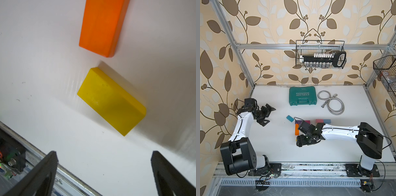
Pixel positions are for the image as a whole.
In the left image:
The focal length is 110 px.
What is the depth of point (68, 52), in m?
0.108
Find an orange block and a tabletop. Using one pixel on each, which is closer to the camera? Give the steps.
Orange block: pixel (101, 27), depth ≈ 8.5 cm
Tabletop: pixel (30, 68), depth ≈ 13.3 cm
Compare the depths: 8.5 < 13.3
Answer: orange block
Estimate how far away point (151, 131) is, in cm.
10.6
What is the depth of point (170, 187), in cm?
7.4
